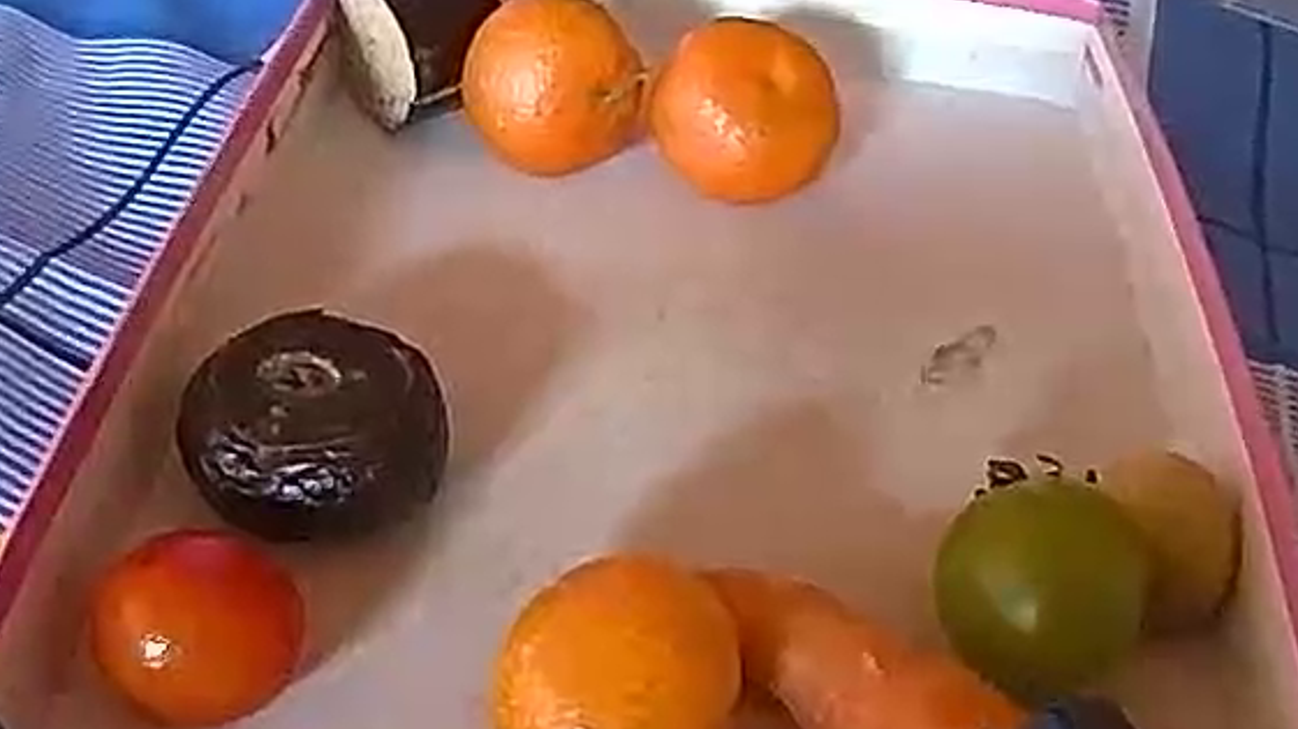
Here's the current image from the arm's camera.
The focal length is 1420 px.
Tell me the distance from the camera to the dark wrinkled fruit at (308, 429). Reply in plain English.

Estimated at 21.7 centimetres.

In this image, is the dark wrinkled fruit at (308, 429) narrower than 2 centimetres?

Nope.

Teleop here, how wide is the red tomato at (193, 626) so I can set the jaws? Reply in plain English.

Just about 3.1 centimetres.

